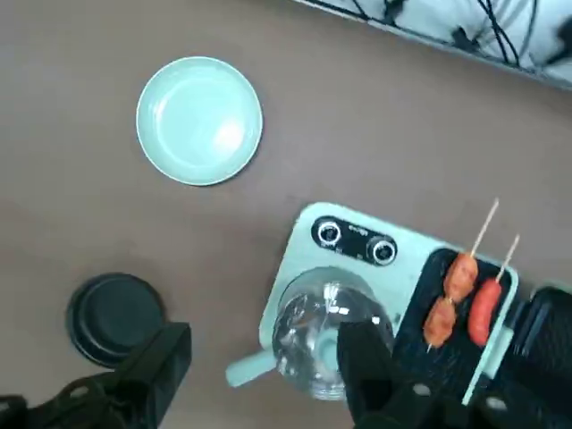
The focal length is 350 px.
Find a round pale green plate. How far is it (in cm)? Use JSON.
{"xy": [199, 111], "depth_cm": 55.3}
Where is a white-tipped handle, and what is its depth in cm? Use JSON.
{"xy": [245, 370], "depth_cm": 48.3}
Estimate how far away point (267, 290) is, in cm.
58.4
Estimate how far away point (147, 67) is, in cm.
55.4
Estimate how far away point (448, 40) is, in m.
0.537
